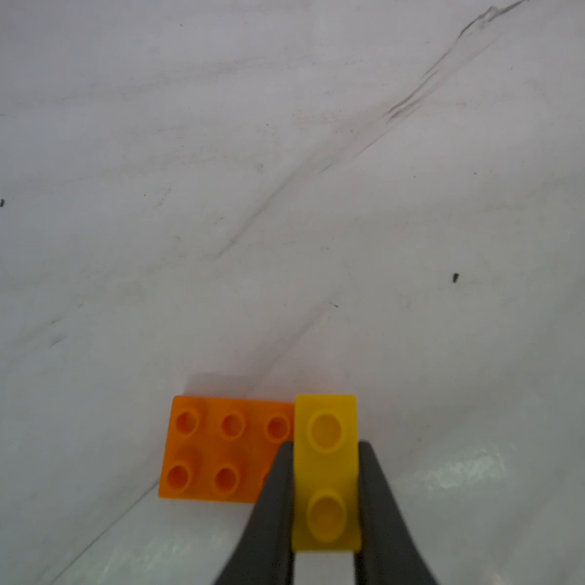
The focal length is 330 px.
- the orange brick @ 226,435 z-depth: 11 centimetres.
